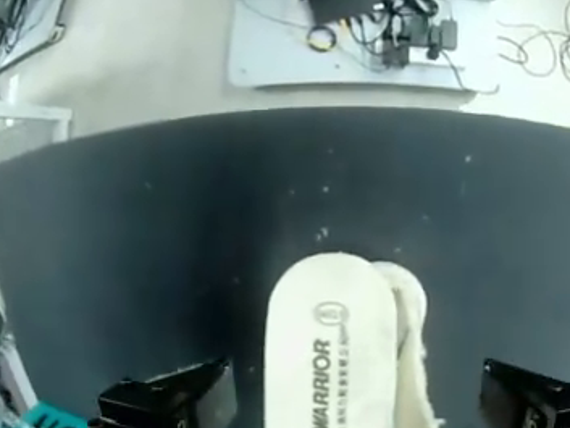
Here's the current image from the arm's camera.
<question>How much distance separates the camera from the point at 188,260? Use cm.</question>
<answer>32.4 centimetres</answer>
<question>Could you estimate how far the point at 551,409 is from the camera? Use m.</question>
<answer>0.048 metres</answer>
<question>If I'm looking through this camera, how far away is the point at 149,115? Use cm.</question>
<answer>113.7 centimetres</answer>
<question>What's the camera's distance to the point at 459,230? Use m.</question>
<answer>0.265 metres</answer>
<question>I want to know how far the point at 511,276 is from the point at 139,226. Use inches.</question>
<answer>14.4 inches</answer>
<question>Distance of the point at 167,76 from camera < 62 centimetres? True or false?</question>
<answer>false</answer>
